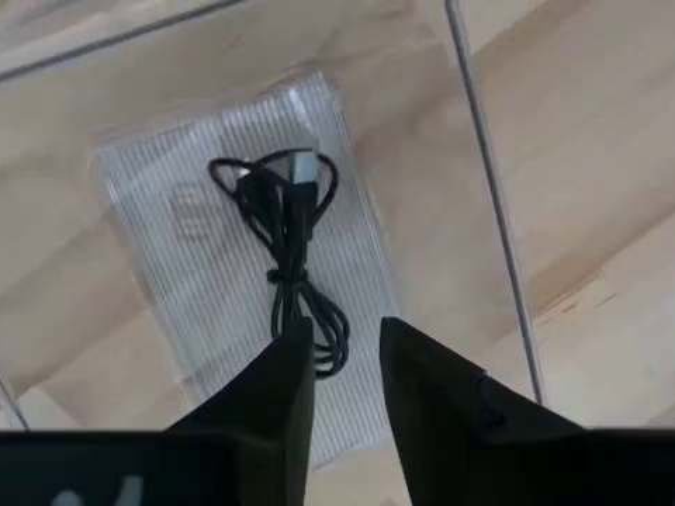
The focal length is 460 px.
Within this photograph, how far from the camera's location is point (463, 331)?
10.03 inches

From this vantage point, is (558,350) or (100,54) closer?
(100,54)

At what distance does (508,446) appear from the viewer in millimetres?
55

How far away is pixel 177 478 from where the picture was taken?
35 mm

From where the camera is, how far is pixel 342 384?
0.818ft

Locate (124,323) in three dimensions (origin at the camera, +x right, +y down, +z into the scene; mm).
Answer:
(-107, 36, 221)

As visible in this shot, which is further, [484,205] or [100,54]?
[484,205]

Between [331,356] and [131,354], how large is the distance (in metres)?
0.102

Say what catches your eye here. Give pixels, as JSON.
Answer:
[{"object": "clear bin", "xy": [481, 211]}]

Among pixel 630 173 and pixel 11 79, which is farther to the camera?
pixel 630 173

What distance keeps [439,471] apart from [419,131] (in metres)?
0.181

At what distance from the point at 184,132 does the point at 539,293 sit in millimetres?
204

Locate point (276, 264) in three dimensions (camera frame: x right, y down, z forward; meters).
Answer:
(-0.031, 0.006, 0.227)

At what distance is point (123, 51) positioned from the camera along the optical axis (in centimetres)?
19.5

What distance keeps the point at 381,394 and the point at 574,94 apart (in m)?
0.185

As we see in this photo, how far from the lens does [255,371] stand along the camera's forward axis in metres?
0.074

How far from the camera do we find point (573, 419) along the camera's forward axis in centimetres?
28.1

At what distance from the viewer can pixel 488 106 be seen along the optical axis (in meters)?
0.229
